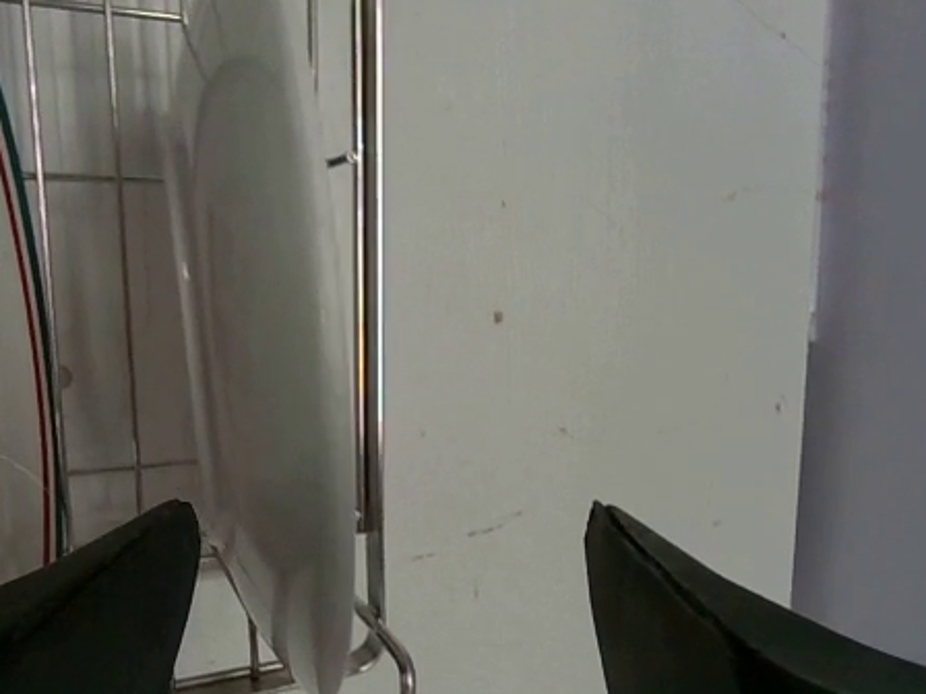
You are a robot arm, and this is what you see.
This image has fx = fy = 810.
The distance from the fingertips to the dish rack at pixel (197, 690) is 115 mm.
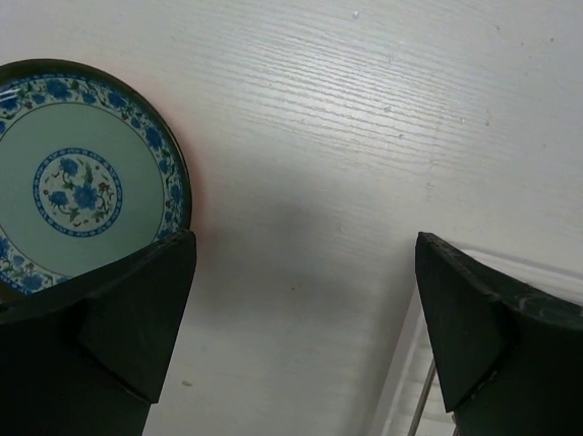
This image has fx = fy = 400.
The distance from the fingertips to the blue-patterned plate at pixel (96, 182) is 155 mm.
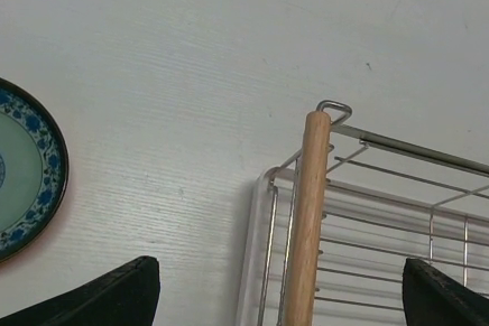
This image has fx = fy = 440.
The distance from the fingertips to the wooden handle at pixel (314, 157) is 113 mm.
